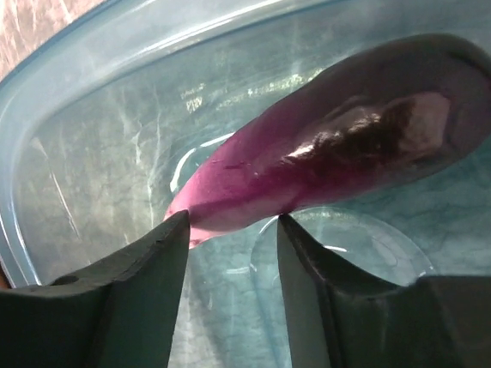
The separation between the fingertips and the eggplant seen at column 400, row 111 measures 0.08 m.
